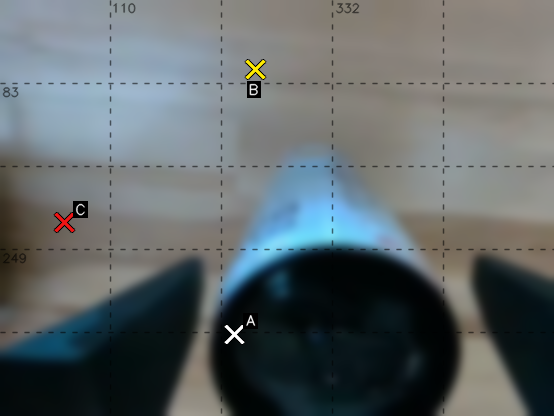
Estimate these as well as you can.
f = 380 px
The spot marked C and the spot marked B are 154 millimeters apart.
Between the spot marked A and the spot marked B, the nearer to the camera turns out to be the spot marked A.
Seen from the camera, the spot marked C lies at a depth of 245 millimeters.
